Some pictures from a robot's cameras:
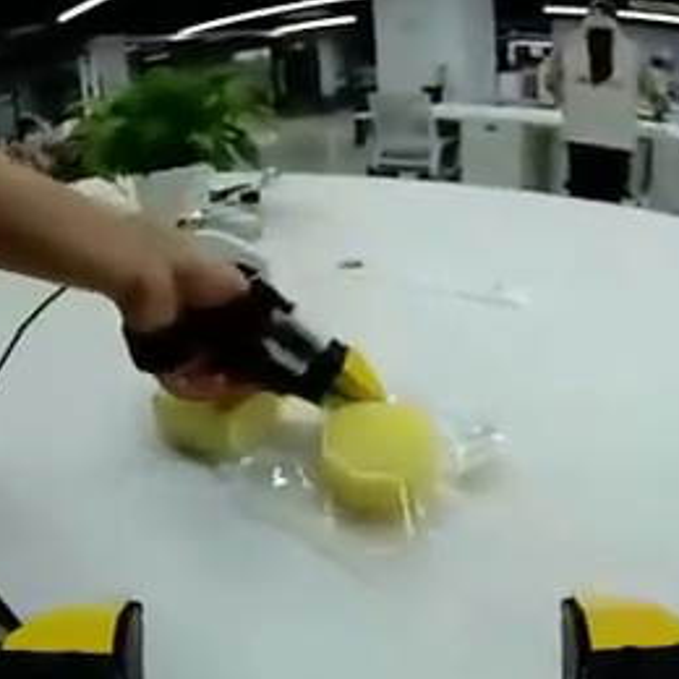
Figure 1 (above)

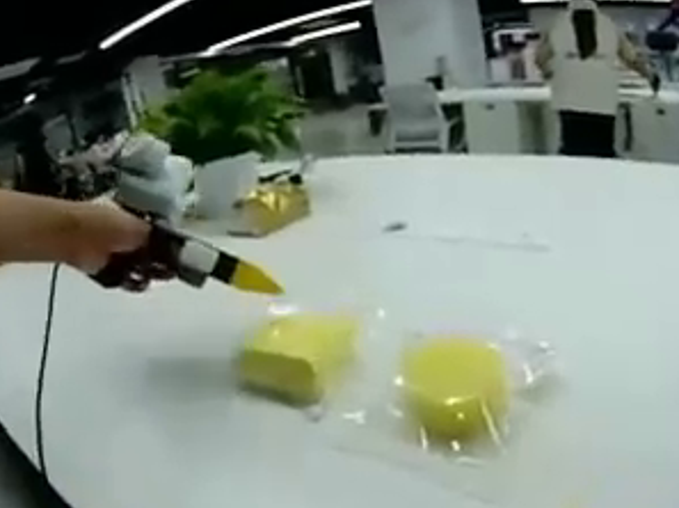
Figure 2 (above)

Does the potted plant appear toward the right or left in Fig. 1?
left
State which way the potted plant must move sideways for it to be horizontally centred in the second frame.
right
